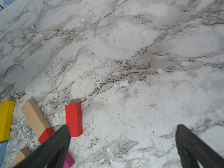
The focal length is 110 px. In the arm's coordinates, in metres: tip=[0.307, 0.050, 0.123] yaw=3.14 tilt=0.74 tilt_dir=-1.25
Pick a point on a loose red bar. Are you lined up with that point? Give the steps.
Loose red bar: at (73, 119)
Going straight down, the gripper lands at: (137, 113)
Offset right in the image: about -0.129 m
Offset up in the image: about -0.016 m
Image right, in the arm's axes = (cos(yaw), sin(yaw)) = (cos(3.14), sin(3.14)) = (-1.000, 0.002)
Image up, in the arm's axes = (-sin(yaw), cos(yaw)) = (-0.002, -1.000)
Move = offset right * image right + offset up * image up = -0.129 * (-1.000, 0.002) + (-0.016) * (-0.002, -1.000) = (0.129, 0.016) m
Goal = tip + move = (0.307, 0.050) + (0.129, 0.016) = (0.436, 0.066) m
Length of the move = sqrt(0.129^2 + 0.016^2) = 0.130 m
Lined up (within 0.02 m)? 0.130 >= 0.02, so no
